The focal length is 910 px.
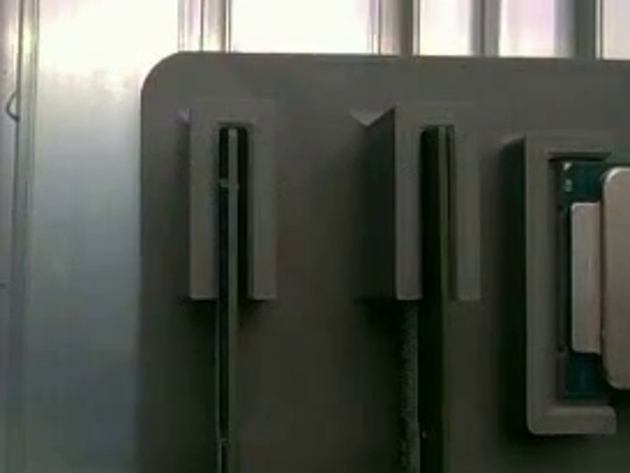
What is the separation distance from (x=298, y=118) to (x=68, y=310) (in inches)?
2.39

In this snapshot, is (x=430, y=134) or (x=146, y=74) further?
(x=146, y=74)

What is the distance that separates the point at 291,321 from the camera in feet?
0.594

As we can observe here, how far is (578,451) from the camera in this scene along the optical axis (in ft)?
0.622

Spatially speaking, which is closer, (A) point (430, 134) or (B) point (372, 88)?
(A) point (430, 134)

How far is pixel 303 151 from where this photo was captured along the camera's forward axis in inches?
7.27

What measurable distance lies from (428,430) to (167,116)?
79mm

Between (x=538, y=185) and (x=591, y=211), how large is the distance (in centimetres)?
1.1

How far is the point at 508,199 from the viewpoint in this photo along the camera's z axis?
187mm

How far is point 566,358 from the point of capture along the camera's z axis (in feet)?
0.591

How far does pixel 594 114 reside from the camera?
0.644 feet

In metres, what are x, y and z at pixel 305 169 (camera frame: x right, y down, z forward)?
(-0.002, -0.013, 0.184)

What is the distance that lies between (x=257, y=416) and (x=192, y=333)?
21 mm

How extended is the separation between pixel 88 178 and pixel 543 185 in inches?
3.52

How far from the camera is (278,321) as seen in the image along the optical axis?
181 mm

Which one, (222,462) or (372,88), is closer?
(222,462)

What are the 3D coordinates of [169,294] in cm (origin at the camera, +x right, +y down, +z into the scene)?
(-2.9, 1.2, 17.9)

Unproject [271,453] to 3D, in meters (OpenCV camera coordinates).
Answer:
(-0.009, 0.043, 0.179)

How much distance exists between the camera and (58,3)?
0.604ft

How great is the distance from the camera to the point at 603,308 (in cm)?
18.0

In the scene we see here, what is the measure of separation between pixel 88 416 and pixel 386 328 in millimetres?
62
